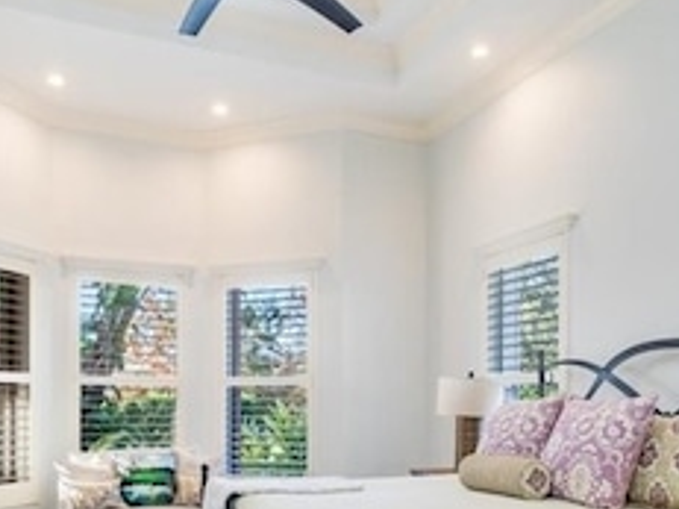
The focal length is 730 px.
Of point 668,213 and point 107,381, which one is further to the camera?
point 107,381

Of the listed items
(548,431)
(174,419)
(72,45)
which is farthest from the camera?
(174,419)

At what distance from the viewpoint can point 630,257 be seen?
12.9 ft

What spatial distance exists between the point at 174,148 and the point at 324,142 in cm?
129

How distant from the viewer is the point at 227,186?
626cm

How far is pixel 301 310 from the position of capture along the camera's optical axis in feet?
19.4

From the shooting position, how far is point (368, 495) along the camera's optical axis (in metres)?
2.98

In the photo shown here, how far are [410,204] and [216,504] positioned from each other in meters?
3.50

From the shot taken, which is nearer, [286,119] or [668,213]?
[668,213]

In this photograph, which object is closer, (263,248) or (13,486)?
(13,486)

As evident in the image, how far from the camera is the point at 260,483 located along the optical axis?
3.17 m

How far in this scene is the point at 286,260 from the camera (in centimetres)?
590

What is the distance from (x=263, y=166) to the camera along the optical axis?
6144 mm

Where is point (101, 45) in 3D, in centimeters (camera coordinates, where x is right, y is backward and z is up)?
(-147, -493, 122)

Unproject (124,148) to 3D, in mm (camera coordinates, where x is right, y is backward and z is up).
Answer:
(-1703, -6163, 767)

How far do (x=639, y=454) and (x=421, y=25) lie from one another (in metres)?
3.26

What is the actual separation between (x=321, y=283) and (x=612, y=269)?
242cm

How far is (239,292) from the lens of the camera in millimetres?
6108

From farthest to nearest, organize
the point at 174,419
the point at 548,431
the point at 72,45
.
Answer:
the point at 174,419
the point at 72,45
the point at 548,431

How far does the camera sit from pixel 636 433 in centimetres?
280

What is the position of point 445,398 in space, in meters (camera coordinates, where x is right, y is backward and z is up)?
(0.68, -4.53, -0.94)

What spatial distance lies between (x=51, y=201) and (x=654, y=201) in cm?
429

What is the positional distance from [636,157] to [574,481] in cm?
193
